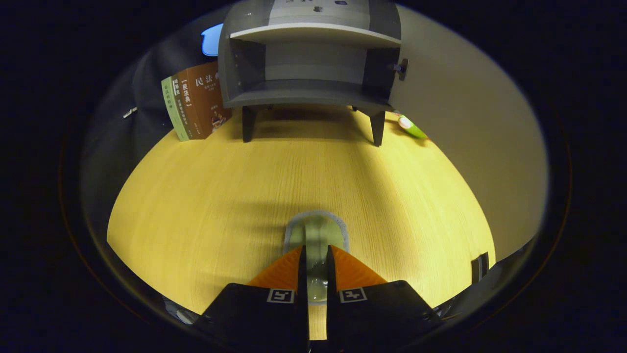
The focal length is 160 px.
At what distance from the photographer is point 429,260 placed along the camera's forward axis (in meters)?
0.187

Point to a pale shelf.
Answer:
[314, 33]

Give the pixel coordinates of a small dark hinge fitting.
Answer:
(400,67)

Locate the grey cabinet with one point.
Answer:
(308,92)

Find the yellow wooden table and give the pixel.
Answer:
[196, 206]

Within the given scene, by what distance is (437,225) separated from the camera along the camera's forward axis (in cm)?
23.5

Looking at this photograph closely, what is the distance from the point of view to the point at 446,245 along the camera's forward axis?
7.90 inches

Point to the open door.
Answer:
(470,123)

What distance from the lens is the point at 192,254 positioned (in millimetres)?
168
